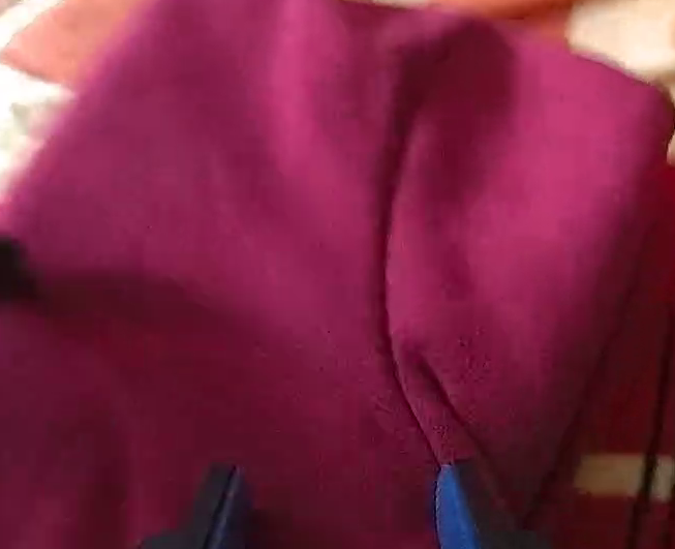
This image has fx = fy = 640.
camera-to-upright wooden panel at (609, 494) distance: No upright wooden panel in this image.
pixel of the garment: (261, 244)
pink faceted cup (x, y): Not in view.
